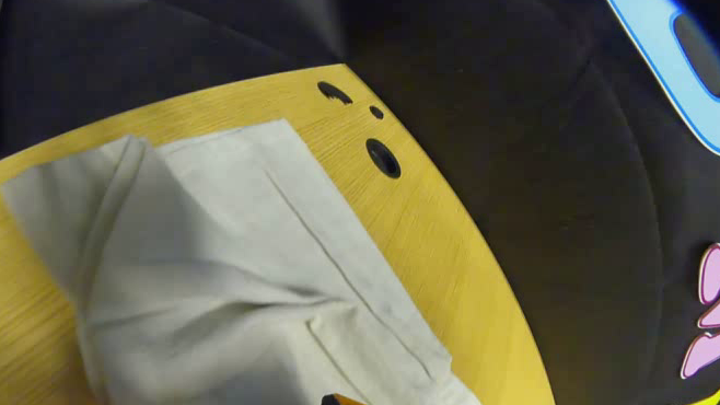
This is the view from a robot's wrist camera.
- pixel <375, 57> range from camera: 44.4 centimetres
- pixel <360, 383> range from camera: 18.6 centimetres
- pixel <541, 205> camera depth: 43.5 centimetres
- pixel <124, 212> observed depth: 13.3 centimetres
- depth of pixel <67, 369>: 8.5 centimetres
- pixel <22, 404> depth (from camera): 6.2 centimetres
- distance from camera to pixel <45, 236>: 10.3 centimetres
